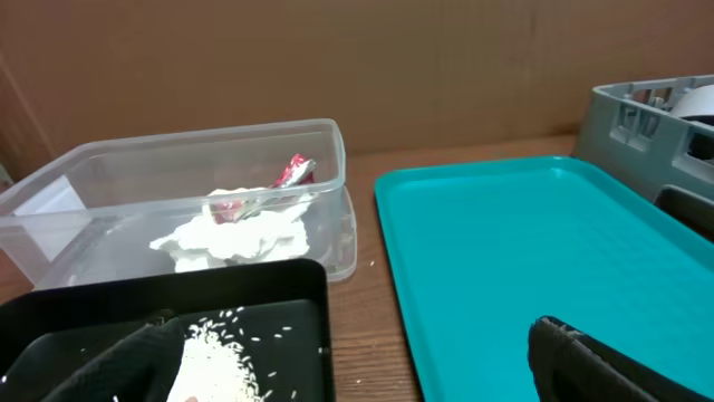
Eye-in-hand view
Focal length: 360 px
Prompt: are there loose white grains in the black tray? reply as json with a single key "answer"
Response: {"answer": "yes"}

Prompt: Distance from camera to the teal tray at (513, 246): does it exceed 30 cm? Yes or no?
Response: Yes.

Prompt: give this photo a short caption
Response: containers and trays on a wooden surface

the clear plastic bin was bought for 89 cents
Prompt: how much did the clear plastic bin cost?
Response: 89 cents

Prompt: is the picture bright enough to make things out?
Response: yes, it's lit well enough to see the main objects clearly.

